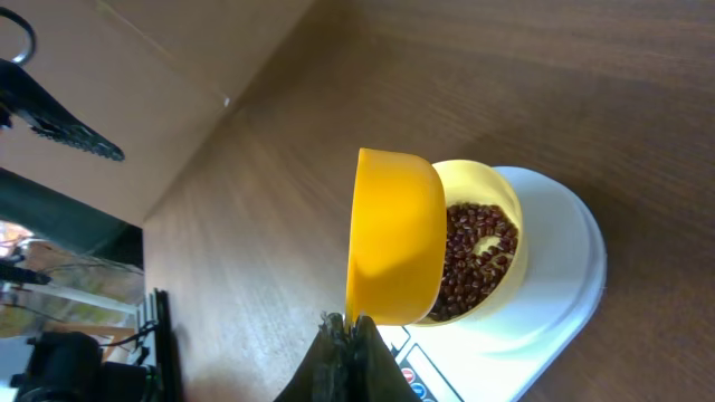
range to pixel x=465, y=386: 9.6 inches
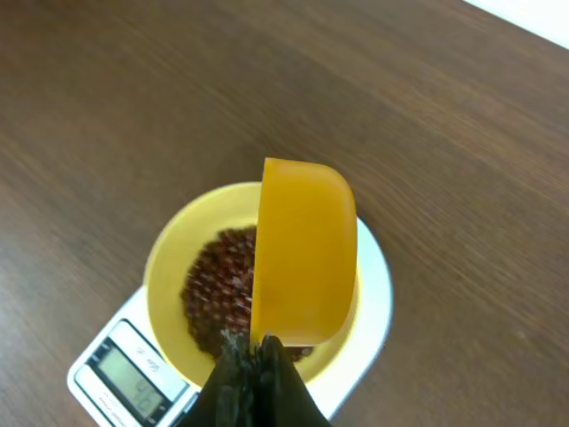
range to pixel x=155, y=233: 12.2 inches
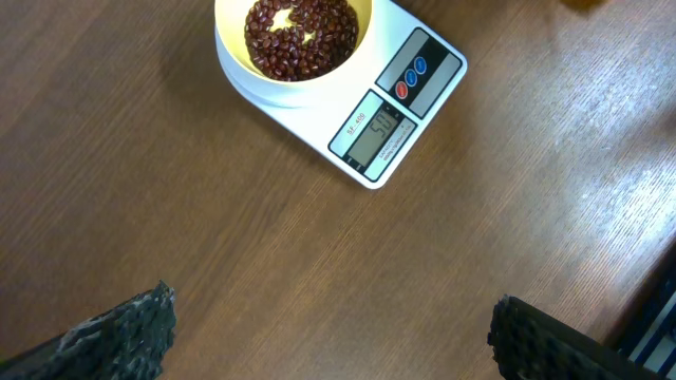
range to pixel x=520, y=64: 13.0 inches
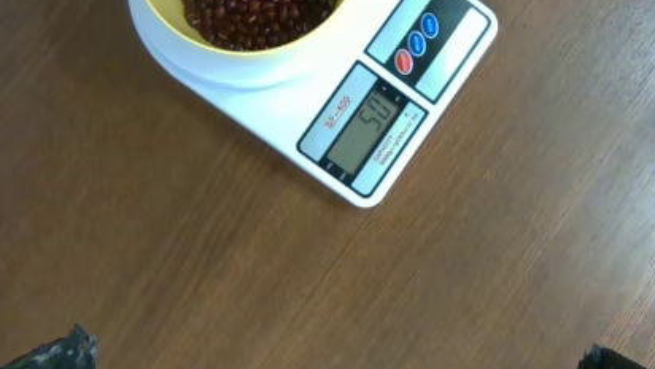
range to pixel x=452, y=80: 12.7 inches
